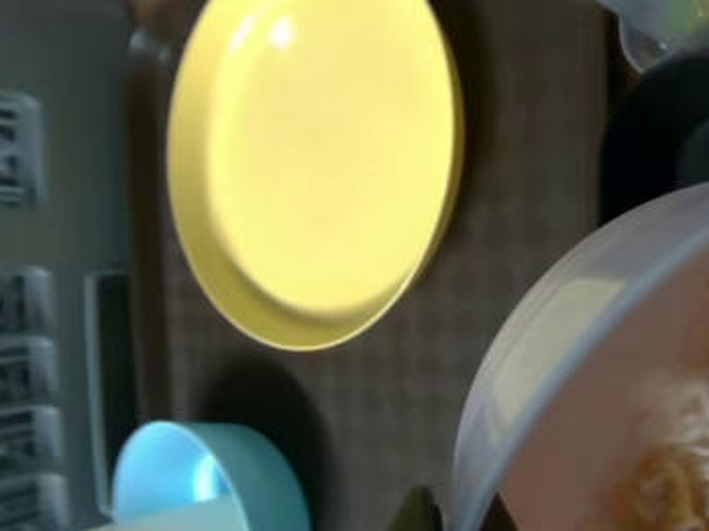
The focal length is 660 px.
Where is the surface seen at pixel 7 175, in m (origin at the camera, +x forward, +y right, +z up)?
(0.387, -0.187, 0.048)

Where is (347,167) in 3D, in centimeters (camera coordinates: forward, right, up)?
(30.4, -0.2, 4.4)

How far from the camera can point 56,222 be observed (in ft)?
1.315

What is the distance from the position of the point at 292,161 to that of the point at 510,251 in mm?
127

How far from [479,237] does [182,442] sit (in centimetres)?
20.2

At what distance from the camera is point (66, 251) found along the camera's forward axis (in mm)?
403

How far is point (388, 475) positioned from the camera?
0.972 feet

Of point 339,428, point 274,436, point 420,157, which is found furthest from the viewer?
point 274,436

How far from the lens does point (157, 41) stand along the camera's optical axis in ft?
1.336

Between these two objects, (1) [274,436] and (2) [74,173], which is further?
(2) [74,173]

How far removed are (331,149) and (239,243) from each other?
0.262ft

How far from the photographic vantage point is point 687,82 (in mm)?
178

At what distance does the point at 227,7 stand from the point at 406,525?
0.309 metres

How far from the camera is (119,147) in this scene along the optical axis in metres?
0.426

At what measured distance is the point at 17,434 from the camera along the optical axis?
1.269 feet

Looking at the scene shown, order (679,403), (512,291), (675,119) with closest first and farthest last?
1. (679,403)
2. (675,119)
3. (512,291)

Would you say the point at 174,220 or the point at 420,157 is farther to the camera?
the point at 174,220

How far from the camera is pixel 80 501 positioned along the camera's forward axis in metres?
0.402

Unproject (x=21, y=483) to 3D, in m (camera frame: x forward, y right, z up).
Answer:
(0.387, -0.184, -0.122)

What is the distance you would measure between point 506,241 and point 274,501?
165 millimetres

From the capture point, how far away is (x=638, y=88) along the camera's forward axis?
0.178 metres

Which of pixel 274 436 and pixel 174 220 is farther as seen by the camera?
pixel 174 220

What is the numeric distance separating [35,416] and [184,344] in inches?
3.54
